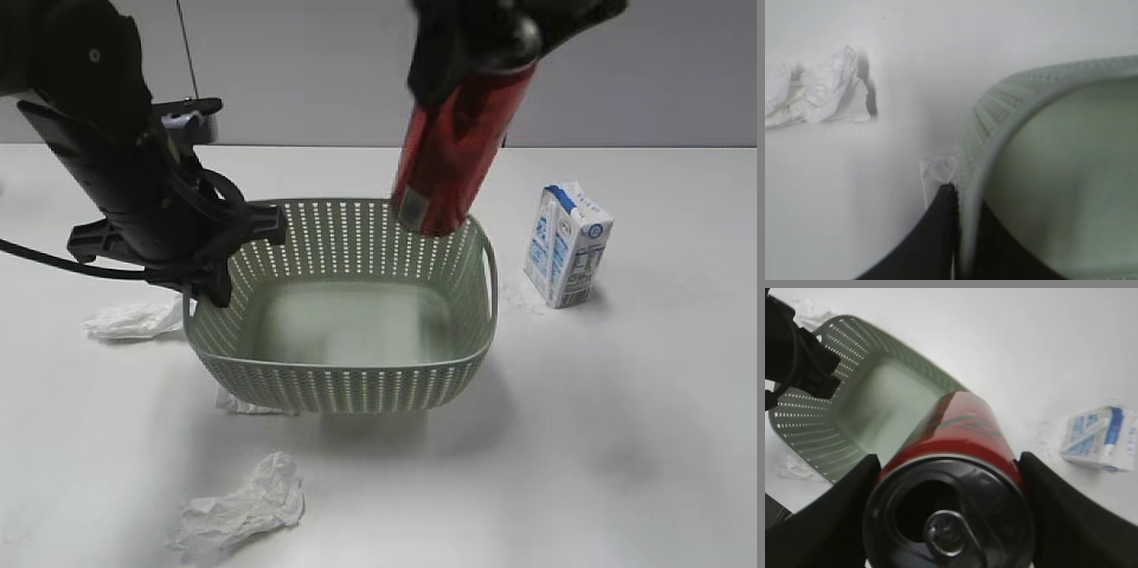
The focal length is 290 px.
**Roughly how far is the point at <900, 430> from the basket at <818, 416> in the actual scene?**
104 millimeters.

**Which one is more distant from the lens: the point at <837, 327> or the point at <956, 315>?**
The point at <956, 315>.

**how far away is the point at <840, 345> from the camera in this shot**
338 millimeters.

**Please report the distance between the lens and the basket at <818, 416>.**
366 millimeters.

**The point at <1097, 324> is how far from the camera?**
408 millimeters.

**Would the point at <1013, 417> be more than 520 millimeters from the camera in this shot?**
Nope.

